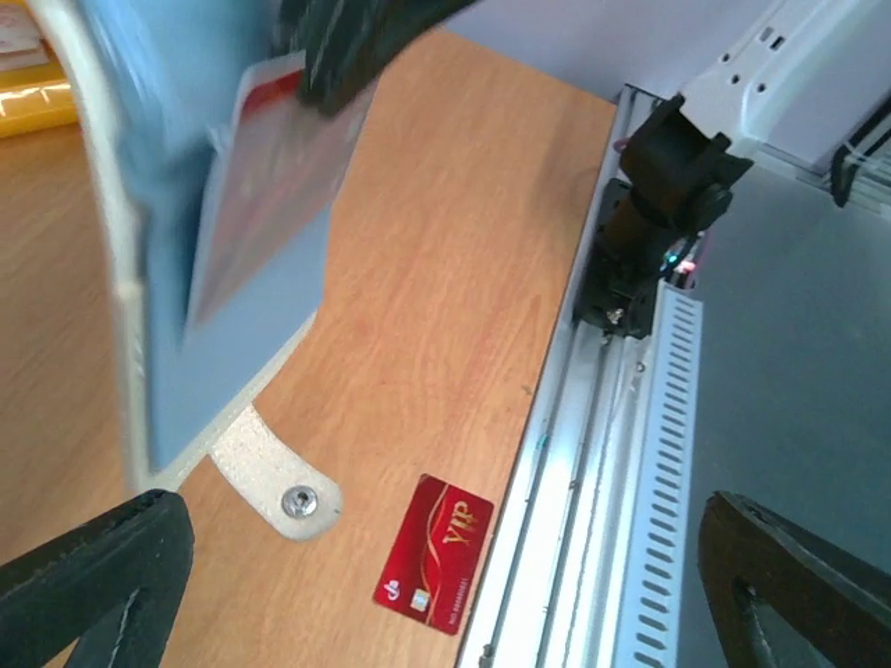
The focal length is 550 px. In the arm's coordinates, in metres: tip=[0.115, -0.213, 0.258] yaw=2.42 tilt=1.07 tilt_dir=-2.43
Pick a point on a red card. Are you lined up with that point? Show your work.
Red card: pixel (425, 583)
Spot straight below the gripper: (337, 644)
Gap right in the image ≈ 0.049 m
Gap up in the image ≈ 0.034 m
Image right, in the arm's axes = (cos(yaw), sin(yaw)) = (cos(2.42), sin(2.42)) = (-0.751, 0.661)
Image up, in the arm's axes = (-sin(yaw), cos(yaw)) = (-0.661, -0.751)
Move = gap right × image right + gap up × image up = 0.049 × (-0.751, 0.661) + 0.034 × (-0.661, -0.751) = (-0.059, 0.007) m
New position = tip + move = (0.115, -0.213) + (-0.059, 0.007) = (0.056, -0.206) m
Distance to move = √((-0.059)² + 0.007²) = 0.059 m
Lined up (within 0.02 m)? 0.059 ≥ 0.02, so no
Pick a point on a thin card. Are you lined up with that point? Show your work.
Thin card: pixel (283, 153)
Spot straight below the gripper: (337, 644)
Gap right in the image ≈ -0.039 m
Gap up in the image ≈ 0.064 m
Image right, in the arm's axes = (cos(yaw), sin(yaw)) = (cos(2.42), sin(2.42)) = (-0.751, 0.661)
Image up, in the arm's axes = (-sin(yaw), cos(yaw)) = (-0.661, -0.751)
Move = gap right × image right + gap up × image up = -0.039 × (-0.751, 0.661) + 0.064 × (-0.661, -0.751) = (-0.013, -0.074) m
New position = tip + move = (0.115, -0.213) + (-0.013, -0.074) = (0.102, -0.287) m
Distance to move = √((-0.013)² + (-0.074)²) = 0.075 m
Lined up (within 0.02 m)? 0.075 ≥ 0.02, so no
